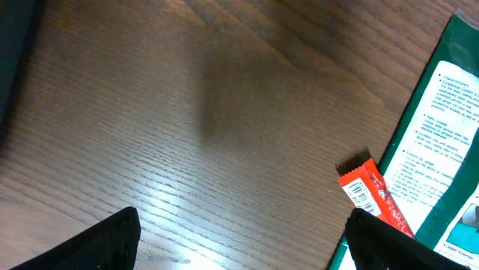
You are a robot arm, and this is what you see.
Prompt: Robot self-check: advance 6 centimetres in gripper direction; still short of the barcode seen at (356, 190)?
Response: yes

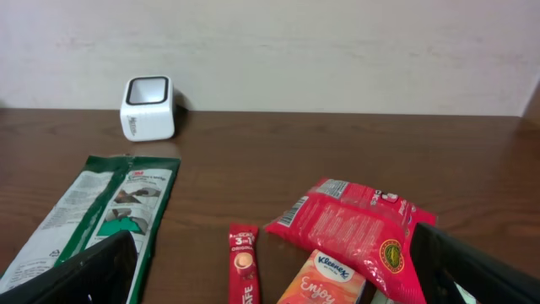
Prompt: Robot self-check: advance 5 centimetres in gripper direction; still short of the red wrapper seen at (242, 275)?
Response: yes

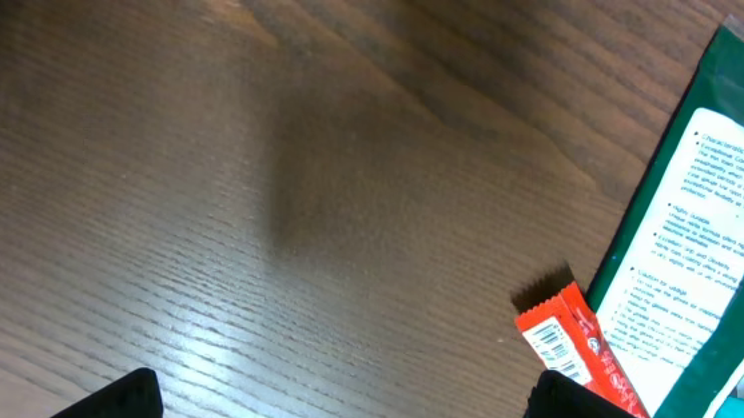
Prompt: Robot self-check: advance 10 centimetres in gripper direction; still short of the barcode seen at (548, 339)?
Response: no

